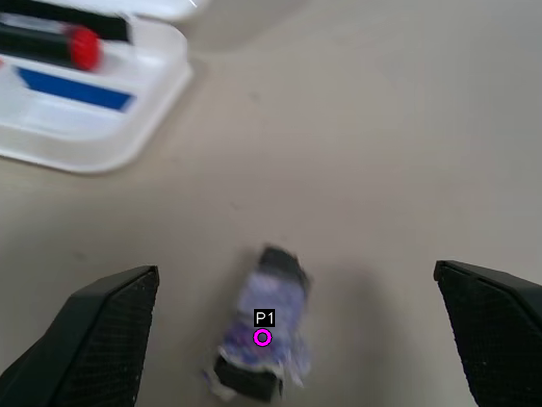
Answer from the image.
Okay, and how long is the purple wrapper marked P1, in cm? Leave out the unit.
4.1
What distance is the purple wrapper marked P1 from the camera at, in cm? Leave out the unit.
11.0
